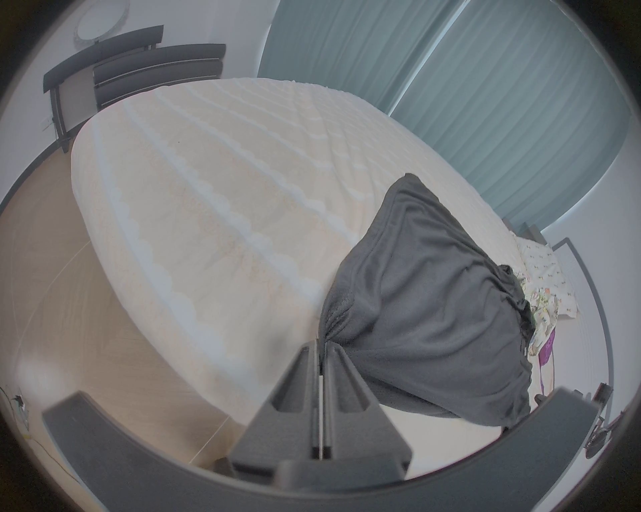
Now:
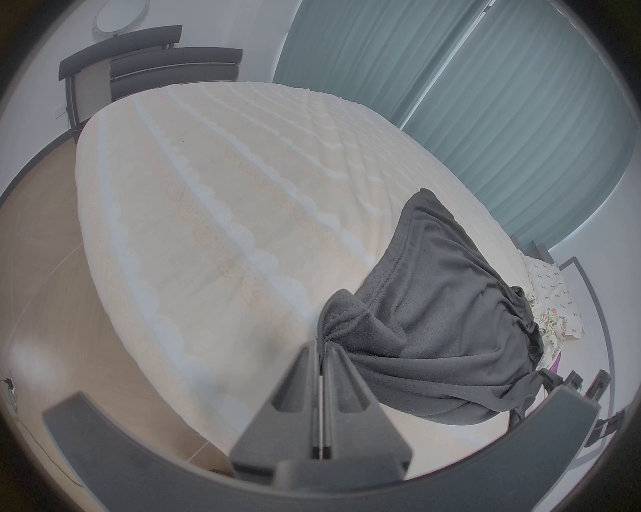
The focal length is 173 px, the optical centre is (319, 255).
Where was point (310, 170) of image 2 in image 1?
[298, 161]
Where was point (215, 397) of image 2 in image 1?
[224, 357]
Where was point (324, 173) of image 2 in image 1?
[310, 163]
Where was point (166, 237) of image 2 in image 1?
[174, 227]
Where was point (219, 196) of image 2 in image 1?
[217, 189]
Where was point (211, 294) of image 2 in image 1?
[217, 271]
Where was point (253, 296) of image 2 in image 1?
[252, 270]
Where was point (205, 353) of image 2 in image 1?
[215, 320]
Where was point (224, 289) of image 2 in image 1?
[228, 266]
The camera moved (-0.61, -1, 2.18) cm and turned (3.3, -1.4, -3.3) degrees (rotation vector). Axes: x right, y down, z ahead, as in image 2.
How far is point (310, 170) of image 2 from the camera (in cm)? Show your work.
In image 1: (298, 161)
Lens distortion: too large to triangulate
Depth ≈ 20.5 cm
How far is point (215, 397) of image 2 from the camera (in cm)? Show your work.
In image 1: (224, 357)
Lens distortion: too large to triangulate
Depth ≈ 6.7 cm
